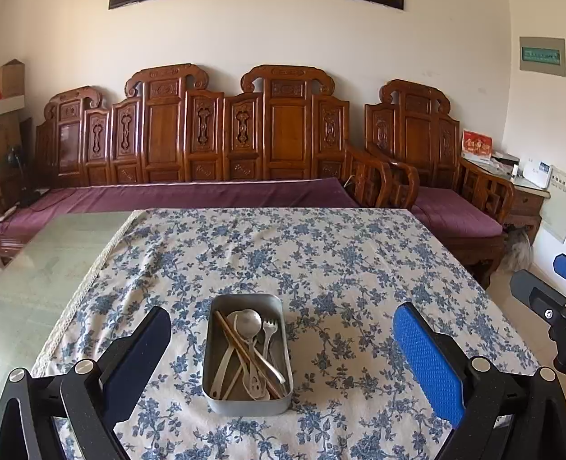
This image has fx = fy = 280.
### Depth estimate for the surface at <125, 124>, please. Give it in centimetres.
136.5

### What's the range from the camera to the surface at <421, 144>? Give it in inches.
59.8

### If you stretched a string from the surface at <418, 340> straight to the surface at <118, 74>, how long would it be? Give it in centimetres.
186.7

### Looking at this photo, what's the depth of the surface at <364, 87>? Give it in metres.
1.443

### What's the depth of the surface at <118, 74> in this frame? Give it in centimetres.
127.3

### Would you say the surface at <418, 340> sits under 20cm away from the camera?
Yes.

